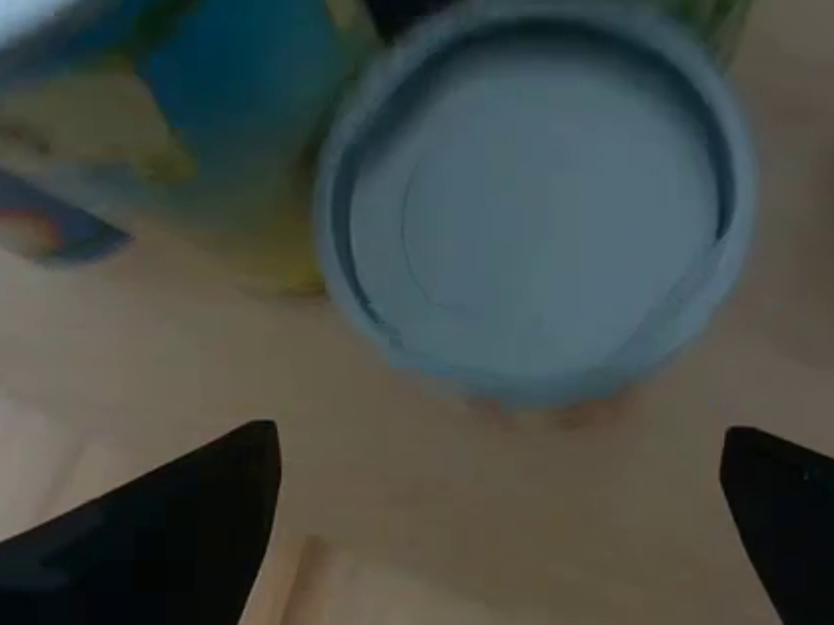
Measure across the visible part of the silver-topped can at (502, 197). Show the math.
True span ≈ 6.6 cm
Opposite edges: (316, 197), (757, 197)
Apparent span = 757 - 316 = 441 px
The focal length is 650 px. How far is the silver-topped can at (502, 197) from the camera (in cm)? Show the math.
Distance = focal length × true span / apparent span = 650 × 6.6 / 441 = 9.7 cm
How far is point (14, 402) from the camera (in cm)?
17.3
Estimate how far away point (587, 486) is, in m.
0.144
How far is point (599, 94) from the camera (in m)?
0.103
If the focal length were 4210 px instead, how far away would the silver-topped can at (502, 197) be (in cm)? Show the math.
Distance = focal length × true span / apparent span = 4210 × 6.6 / 441 = 63.0 cm
